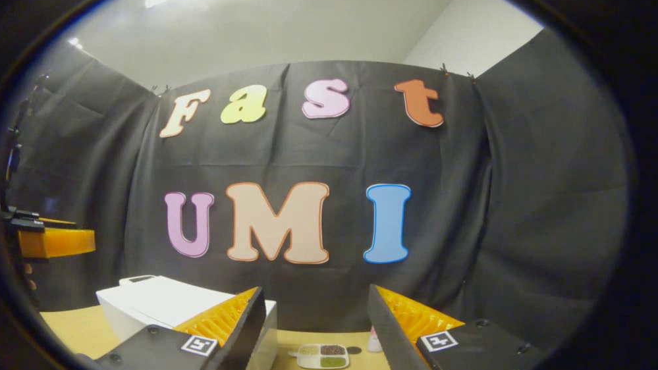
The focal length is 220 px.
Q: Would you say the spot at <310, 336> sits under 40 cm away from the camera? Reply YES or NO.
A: NO
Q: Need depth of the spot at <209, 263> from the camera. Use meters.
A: 0.663 m
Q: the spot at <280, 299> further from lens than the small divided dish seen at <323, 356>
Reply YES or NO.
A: YES
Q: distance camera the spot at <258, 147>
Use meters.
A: 0.757 m
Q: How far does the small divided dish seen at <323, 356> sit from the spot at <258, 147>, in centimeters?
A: 85.1 cm
